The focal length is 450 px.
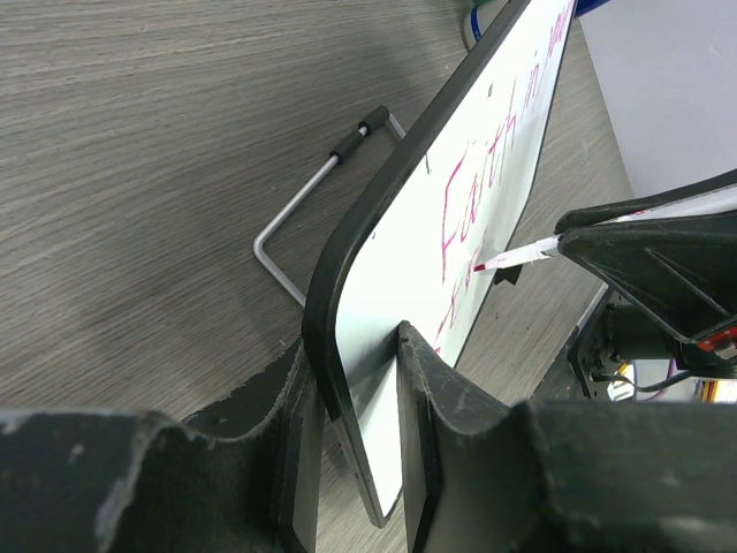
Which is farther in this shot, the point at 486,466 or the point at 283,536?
the point at 283,536

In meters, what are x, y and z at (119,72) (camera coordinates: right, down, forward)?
(-0.114, -0.094, 0.204)

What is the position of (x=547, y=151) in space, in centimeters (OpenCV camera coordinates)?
(19.6, -14.1, 49.7)

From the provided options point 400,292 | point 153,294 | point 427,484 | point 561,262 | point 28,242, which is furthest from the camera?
point 561,262

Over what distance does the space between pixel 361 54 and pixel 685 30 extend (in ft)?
1.678

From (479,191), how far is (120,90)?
0.552ft

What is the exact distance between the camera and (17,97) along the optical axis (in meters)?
0.177

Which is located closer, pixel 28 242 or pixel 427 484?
pixel 427 484

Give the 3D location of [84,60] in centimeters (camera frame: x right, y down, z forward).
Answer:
(-12.4, -9.5, 19.5)

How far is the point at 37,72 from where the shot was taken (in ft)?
0.600

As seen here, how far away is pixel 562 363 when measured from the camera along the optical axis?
45.2 centimetres

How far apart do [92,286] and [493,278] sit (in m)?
0.263

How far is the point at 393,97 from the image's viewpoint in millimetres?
331

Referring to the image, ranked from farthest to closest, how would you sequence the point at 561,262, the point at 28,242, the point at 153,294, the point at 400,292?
the point at 561,262, the point at 153,294, the point at 28,242, the point at 400,292

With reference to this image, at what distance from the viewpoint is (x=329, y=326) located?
0.097 metres

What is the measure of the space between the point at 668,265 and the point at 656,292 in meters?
0.018

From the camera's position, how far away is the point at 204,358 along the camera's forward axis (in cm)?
21.2

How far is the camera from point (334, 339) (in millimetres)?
101

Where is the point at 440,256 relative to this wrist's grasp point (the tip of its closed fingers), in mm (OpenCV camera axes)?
(30, -27, 18)

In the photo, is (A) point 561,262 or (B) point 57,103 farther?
(A) point 561,262

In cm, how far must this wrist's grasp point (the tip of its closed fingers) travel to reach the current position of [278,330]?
10.2

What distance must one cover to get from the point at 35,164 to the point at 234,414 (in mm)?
165

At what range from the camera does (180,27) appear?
0.227 metres

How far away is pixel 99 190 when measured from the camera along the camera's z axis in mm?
192

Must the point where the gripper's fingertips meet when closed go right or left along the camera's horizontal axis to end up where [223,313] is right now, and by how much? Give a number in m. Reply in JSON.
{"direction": "left", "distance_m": 0.068}

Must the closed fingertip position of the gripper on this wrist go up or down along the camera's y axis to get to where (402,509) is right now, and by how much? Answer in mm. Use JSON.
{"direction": "down", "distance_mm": 127}
